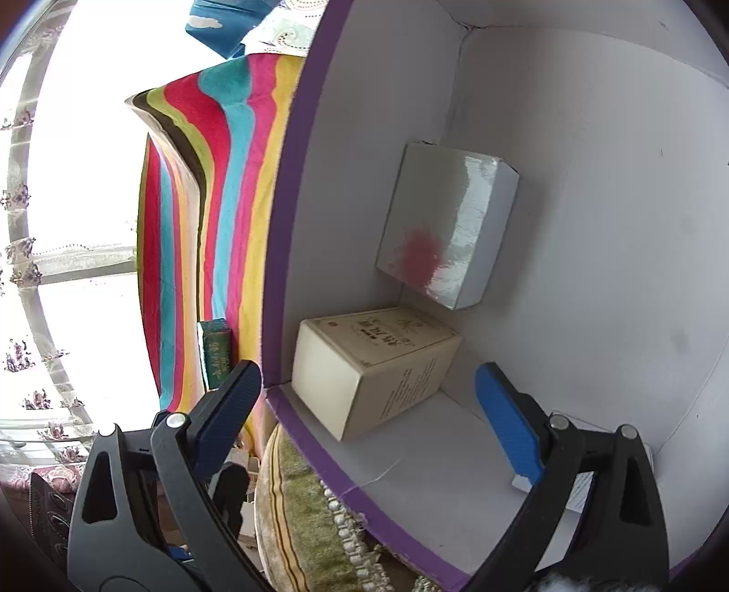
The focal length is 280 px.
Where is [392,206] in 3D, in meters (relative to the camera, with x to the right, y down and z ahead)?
(0.011, -0.038, 0.134)

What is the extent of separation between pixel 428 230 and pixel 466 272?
26 mm

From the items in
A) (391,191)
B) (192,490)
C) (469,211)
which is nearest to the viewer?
(192,490)

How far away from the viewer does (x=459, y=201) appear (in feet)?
0.354

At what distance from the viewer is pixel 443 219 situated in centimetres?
11.4

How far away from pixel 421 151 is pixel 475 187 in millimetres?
33

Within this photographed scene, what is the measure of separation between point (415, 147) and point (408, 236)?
43mm

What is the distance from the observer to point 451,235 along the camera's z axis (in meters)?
0.112

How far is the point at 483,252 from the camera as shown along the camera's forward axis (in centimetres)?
11.1

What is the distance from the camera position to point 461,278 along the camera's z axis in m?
0.111

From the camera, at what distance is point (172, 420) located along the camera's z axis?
6.1cm

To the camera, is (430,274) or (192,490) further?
(430,274)

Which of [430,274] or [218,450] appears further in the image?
[430,274]

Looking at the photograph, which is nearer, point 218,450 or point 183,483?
point 183,483

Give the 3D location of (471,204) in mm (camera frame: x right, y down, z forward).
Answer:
(41, -32, 104)

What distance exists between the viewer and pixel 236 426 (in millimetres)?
80

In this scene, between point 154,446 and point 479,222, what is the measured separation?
0.132 m

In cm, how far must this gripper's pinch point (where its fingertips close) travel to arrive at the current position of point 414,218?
6.9

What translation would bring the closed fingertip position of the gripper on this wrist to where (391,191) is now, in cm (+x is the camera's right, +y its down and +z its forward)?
(1.0, -8.2, 0.3)

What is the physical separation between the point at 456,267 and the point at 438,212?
0.081 ft

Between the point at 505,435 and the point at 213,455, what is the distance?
0.094m

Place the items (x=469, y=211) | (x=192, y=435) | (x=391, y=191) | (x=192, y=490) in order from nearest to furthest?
(x=192, y=490), (x=192, y=435), (x=469, y=211), (x=391, y=191)

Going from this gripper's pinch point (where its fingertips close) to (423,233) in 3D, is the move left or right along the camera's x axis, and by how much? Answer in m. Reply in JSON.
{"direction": "right", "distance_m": 0.023}

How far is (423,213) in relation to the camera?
0.399 feet

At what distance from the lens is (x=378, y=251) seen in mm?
143

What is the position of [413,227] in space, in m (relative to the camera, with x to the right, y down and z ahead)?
(0.020, -0.026, 0.126)
